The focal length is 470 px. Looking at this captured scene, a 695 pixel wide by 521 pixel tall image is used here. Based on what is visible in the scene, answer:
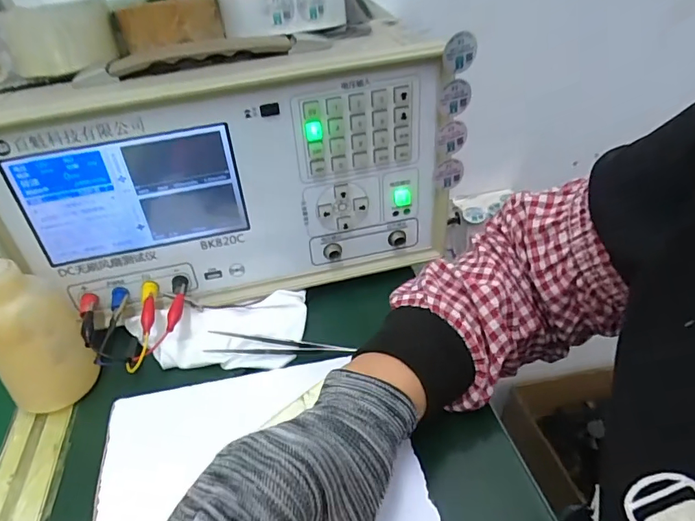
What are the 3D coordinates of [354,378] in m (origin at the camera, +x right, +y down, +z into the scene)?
(0.004, 0.067, 0.271)

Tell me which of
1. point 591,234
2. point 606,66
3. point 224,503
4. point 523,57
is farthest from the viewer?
point 606,66

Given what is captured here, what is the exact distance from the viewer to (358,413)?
9.76 inches

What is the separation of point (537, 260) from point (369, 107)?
159 millimetres

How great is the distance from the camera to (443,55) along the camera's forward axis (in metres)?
0.333

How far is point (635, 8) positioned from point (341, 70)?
1.245 ft

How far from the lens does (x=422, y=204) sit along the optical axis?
1.360 feet

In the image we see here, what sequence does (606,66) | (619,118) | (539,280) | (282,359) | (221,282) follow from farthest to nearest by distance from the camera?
(619,118) → (606,66) → (221,282) → (282,359) → (539,280)

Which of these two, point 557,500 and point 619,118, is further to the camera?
point 557,500

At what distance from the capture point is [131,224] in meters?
0.358

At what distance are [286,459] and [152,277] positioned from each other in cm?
24.2

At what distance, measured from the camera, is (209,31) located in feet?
1.224

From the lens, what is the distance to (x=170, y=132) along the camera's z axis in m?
0.326

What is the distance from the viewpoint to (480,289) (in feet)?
1.033

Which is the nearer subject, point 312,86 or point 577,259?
point 577,259

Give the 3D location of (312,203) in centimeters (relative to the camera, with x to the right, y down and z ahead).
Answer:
(-2.9, -4.6, 38.7)

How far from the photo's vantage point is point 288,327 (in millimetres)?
392

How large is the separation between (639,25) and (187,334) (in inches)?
22.33

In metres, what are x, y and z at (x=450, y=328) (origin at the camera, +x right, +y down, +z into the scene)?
(0.065, 0.043, 0.303)

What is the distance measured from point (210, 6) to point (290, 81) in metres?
0.130

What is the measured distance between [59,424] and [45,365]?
0.046m

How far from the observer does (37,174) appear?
12.61 inches

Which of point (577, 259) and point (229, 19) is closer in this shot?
point (577, 259)
